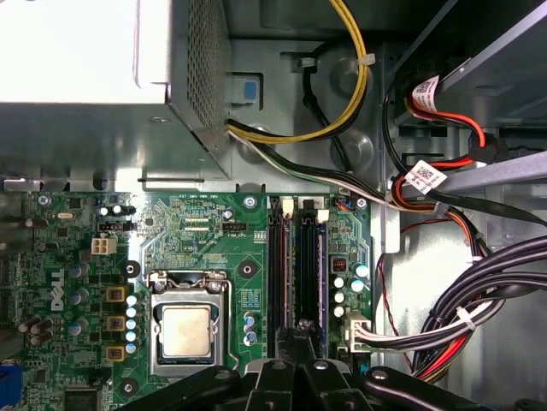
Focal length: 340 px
- Is pixel (64, 216) nearer the camera than the grey metal power-supply box at (85, 85) is?
A) No B) Yes
- A) No
- What's the depth of the large green motherboard at (197, 240) in this frame?
A) 22.1 centimeters B) 11.5 centimeters
- A) 22.1 centimeters
- Tell me how far it is between the large green motherboard at (197, 240) and the grey metal power-supply box at (85, 85).
A) 2.2 centimeters B) 7.8 centimeters C) 15.0 centimeters D) 4.1 centimeters
- C) 15.0 centimeters
- What's the difference between how far pixel (164, 219) is and how far pixel (428, 103) is from the camera?
A) 11.8 centimeters B) 17.7 centimeters C) 5.2 centimeters D) 7.8 centimeters
- C) 5.2 centimeters
- How far into the scene is pixel (348, 58), counting from the camera?
A) 23.9 centimeters B) 6.4 centimeters C) 3.3 centimeters D) 12.4 centimeters
- A) 23.9 centimeters
- How much distance separates the camera from pixel (432, 229)?
A) 24.2 centimeters B) 123.3 centimeters C) 41.7 centimeters D) 71.7 centimeters
- A) 24.2 centimeters
- How much distance separates the camera from pixel (243, 34)?
A) 13.3 centimeters B) 71.7 centimeters C) 40.9 centimeters D) 23.3 centimeters
- D) 23.3 centimeters
